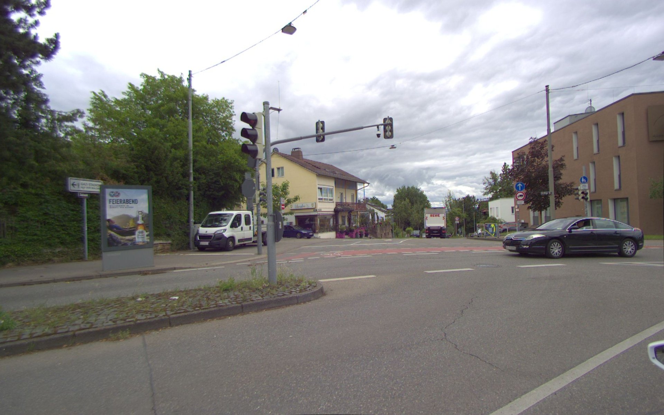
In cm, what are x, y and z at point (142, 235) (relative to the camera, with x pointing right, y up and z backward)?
(-620, -78, -1100)

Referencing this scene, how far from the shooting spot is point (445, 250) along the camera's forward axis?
1430 cm

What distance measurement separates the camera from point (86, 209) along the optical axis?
46.3 feet

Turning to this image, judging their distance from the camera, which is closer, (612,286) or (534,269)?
(612,286)

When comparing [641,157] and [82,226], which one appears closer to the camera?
[82,226]

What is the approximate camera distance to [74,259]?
13.1 meters

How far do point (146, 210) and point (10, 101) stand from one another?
7683mm

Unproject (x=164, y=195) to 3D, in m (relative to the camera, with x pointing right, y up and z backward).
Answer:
(-9.01, 0.76, -18.01)

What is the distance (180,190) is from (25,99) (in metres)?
7.26

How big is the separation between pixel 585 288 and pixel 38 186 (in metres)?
17.2

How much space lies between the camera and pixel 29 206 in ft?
40.4

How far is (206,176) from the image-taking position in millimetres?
20659

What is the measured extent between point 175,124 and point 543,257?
863 inches

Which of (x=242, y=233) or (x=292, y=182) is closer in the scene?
(x=242, y=233)

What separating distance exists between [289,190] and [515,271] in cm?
3335

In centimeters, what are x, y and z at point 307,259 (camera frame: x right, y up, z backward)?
(-97, -170, -1225)

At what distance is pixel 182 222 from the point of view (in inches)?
776

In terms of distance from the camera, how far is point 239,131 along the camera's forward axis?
633 centimetres

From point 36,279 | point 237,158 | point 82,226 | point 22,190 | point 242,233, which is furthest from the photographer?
point 237,158

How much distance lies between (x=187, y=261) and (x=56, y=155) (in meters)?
6.72

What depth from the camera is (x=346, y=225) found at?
45.9 metres

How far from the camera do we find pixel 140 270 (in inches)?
406

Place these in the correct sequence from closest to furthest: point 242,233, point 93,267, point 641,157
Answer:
point 93,267 → point 242,233 → point 641,157
